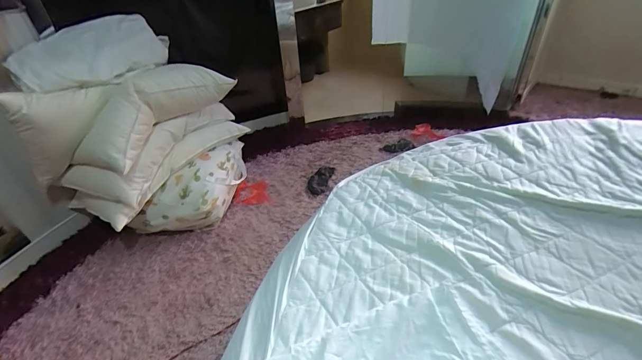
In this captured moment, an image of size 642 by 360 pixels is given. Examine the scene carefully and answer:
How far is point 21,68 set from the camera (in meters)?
1.14

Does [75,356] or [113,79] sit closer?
[75,356]

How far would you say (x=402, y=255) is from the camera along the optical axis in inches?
28.11

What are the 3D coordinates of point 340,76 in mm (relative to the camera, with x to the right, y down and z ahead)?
(162, -851, 2663)

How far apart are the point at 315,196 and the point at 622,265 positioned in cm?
120.5

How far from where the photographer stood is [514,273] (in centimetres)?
65.4

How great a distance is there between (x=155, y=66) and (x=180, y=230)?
73.9cm

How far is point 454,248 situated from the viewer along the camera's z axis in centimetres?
69.8

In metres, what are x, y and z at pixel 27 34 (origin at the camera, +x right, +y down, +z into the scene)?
(-1.168, -0.582, 1.295)

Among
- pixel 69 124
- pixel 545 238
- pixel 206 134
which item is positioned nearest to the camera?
pixel 545 238

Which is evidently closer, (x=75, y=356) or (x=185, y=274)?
(x=75, y=356)

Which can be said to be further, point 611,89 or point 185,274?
point 611,89

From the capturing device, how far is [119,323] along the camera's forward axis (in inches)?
47.11

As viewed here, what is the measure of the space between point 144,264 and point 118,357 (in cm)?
43.2

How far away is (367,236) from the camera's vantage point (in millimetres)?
770

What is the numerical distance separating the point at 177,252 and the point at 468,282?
1.25 metres

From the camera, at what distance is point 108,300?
50.25 inches

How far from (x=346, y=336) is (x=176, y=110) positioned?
123.8 centimetres

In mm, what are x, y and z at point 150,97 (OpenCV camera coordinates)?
(-694, -337, 1324)

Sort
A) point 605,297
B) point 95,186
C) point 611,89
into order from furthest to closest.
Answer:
point 611,89 → point 95,186 → point 605,297

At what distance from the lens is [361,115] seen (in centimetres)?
223.8

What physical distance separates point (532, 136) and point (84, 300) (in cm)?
171.1

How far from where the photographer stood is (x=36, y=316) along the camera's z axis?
1203 millimetres
